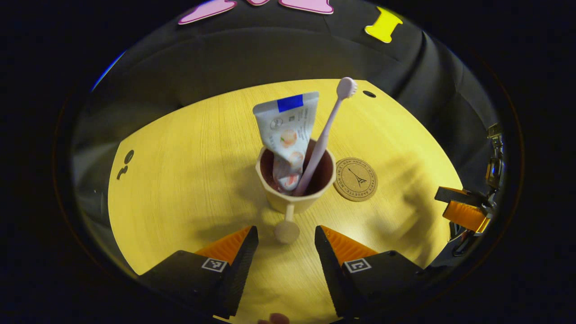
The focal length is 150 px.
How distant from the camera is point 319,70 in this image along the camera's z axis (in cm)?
38.1

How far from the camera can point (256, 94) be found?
375mm

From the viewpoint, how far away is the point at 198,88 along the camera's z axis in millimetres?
292

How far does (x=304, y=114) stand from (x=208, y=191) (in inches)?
8.43

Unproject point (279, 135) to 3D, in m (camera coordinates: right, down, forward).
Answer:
(-0.005, -0.025, 0.103)

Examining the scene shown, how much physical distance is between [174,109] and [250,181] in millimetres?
381

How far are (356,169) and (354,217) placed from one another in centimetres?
10.2

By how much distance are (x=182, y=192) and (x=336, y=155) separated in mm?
306

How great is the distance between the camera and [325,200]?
223mm

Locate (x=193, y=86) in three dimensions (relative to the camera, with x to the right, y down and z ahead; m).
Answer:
(-0.256, -0.246, 0.272)

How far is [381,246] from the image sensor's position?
0.17 metres

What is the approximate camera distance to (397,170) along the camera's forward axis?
10.17 inches

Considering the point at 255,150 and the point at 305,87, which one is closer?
the point at 255,150

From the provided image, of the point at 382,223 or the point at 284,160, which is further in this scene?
the point at 382,223

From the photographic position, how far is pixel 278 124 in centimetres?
9.6

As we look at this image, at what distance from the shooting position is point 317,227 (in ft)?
0.44

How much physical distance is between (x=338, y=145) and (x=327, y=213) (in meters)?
0.16

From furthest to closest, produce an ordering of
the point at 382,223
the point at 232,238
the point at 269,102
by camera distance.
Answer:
the point at 382,223 > the point at 232,238 > the point at 269,102

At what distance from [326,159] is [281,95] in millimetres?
319

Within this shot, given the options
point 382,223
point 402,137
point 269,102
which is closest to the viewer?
point 269,102

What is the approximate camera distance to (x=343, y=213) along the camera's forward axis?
211mm

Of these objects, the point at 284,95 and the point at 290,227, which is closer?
the point at 290,227

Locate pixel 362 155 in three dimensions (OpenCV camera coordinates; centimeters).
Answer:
(16.0, -2.5, 27.4)
